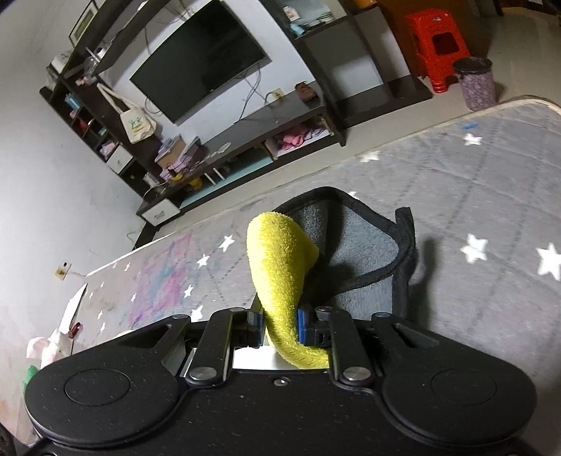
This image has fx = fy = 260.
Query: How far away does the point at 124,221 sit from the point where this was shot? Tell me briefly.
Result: From the viewpoint of this photo, the point at 124,221 is 205.3 centimeters away.
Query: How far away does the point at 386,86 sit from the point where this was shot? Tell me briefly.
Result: From the viewpoint of this photo, the point at 386,86 is 133.1 centimeters away.
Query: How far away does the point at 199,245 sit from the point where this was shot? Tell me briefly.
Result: From the viewpoint of this photo, the point at 199,245 is 33.7 centimeters away.
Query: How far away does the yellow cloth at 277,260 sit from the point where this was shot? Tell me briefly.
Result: From the viewpoint of this photo, the yellow cloth at 277,260 is 11.8 centimeters away.
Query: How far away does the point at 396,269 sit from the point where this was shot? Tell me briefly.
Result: From the viewpoint of this photo, the point at 396,269 is 14.2 centimeters away.
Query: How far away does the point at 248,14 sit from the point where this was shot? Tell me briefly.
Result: From the viewpoint of this photo, the point at 248,14 is 129.1 centimeters away.
